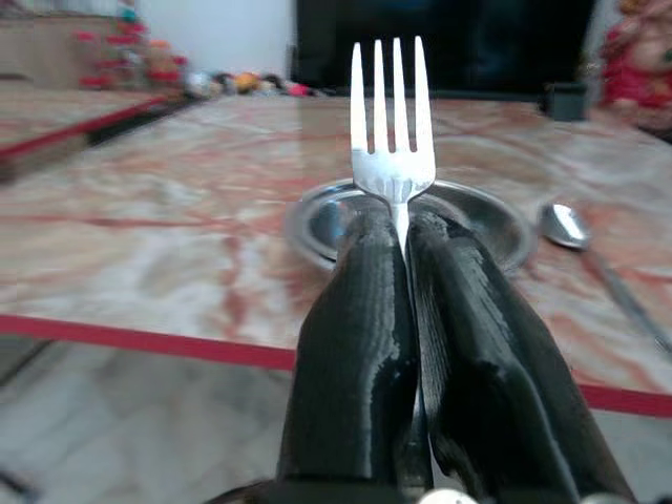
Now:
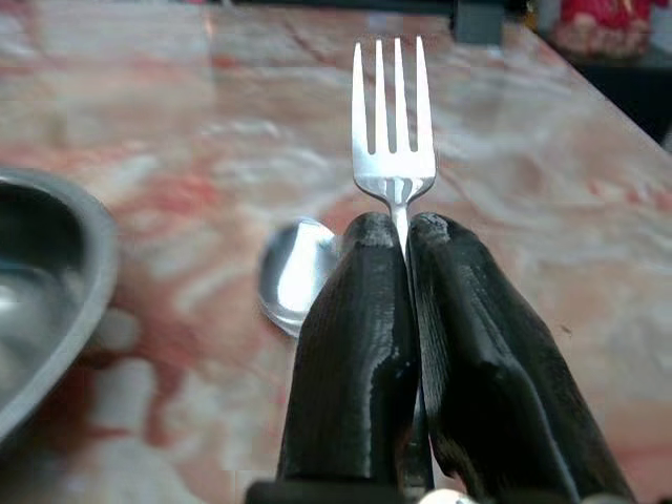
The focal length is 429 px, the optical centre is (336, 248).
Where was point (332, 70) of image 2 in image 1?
[482, 139]
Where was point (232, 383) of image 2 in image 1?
[561, 263]
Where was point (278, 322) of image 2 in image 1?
[570, 241]
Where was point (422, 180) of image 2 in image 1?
moved
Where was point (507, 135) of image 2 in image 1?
[628, 172]
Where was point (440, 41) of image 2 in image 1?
[540, 119]
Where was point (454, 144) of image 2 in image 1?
[597, 176]
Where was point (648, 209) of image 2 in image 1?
out of view
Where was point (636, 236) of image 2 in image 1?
out of view
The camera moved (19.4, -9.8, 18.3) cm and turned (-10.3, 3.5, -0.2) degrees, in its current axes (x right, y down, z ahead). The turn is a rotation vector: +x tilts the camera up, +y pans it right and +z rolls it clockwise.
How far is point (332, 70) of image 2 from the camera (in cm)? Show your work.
Match in image 1: (482, 139)
Lens distortion: small
Corrected for the turn = (482, 139) rotated by (10.3, -3.5, 0.2) degrees = (462, 56)
Disparity in x = 462 - 332 = 130 px
Pixels from centre = 462 - 336 = 126 px
Depth = (focal length · move right - pixels from centre · move ahead) / disparity = (429 · 19.4 - 126 · 18.3) / 130 = (8322.6 - 2305.8) / 130 = 6016.8 / 130 = 46.3 cm
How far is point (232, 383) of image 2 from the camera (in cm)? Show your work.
Match in image 1: (561, 263)
Lens distortion: small
Corrected for the turn = (561, 263) rotated by (10.3, -3.5, 0.2) degrees = (531, 187)
Disparity in x = 531 - 232 = 299 px
Pixels from centre = 531 - 336 = 195 px
Depth = (focal length · move right - pixels from centre · move ahead) / disparity = (429 · 19.4 - 195 · 18.3) / 299 = (8322.6 - 3568.5) / 299 = 4754.1 / 299 = 15.9 cm
